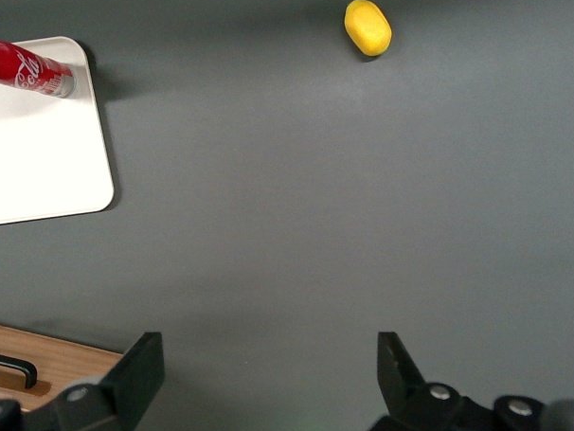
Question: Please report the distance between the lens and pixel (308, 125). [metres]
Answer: 0.575 m

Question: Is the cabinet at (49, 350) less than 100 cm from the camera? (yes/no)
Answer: Yes

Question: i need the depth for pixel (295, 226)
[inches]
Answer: 23.7 in

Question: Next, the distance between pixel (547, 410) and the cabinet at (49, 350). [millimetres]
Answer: 700 mm

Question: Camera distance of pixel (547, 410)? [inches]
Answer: 3.6 in

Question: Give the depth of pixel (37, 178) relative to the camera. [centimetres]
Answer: 59.0 cm

